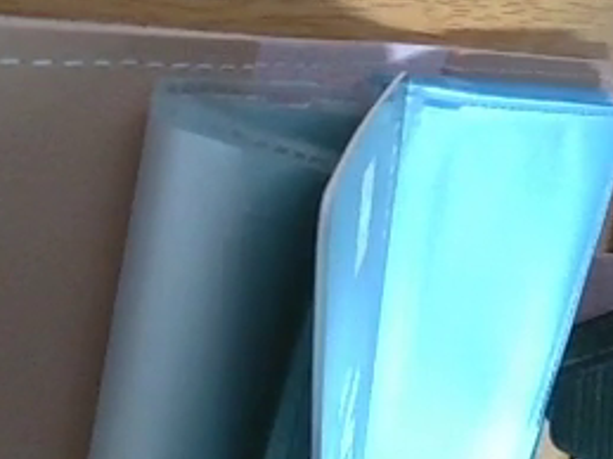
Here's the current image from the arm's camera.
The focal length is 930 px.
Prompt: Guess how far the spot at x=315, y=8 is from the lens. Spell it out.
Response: eleven centimetres

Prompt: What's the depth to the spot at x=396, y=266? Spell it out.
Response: twelve centimetres

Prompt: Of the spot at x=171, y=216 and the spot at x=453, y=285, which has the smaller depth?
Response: the spot at x=171, y=216

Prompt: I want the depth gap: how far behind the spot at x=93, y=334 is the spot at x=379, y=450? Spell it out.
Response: four centimetres

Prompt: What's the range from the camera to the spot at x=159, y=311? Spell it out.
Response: nine centimetres

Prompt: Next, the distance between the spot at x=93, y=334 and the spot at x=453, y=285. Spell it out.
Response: six centimetres

